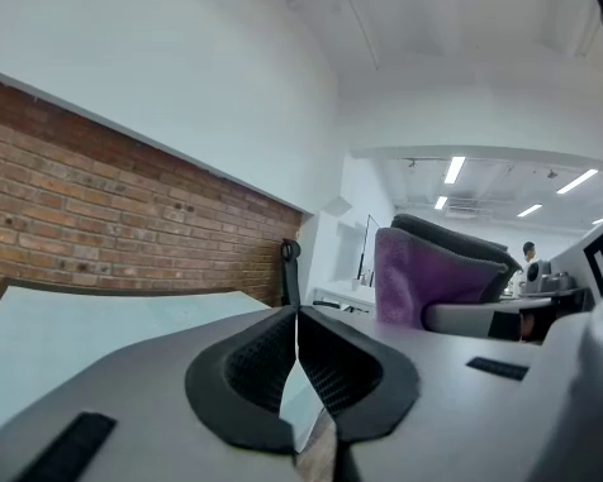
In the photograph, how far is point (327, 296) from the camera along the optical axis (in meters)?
1.702

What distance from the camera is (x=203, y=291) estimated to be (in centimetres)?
101.0

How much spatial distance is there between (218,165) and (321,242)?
1160 mm

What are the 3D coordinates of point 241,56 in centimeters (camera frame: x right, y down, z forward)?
(-34.7, -105.0, 75.5)

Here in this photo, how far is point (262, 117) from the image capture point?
100.7 centimetres

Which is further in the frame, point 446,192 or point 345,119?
point 446,192

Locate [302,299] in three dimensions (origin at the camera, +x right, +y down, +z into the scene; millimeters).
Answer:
(7, 511, 1659)

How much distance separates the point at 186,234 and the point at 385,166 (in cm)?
376.7

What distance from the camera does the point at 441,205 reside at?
14.981ft

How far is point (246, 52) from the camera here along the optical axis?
770 mm

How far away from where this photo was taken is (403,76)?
1418 mm

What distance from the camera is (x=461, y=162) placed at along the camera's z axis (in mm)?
2517

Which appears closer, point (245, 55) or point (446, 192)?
point (245, 55)

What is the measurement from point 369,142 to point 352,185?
1.505 feet

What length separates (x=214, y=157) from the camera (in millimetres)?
820

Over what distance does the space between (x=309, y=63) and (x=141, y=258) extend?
6.436ft

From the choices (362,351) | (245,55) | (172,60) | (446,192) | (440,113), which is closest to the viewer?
(362,351)

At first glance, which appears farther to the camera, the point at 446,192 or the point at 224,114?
the point at 446,192

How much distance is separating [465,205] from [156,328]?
622.4 cm

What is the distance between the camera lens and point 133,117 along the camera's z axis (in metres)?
0.472

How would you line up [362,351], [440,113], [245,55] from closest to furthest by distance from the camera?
[362,351]
[245,55]
[440,113]

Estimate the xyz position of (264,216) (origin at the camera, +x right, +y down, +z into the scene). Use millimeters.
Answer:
(-278, -176, 1390)

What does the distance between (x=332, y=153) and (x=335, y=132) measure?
0.308 metres
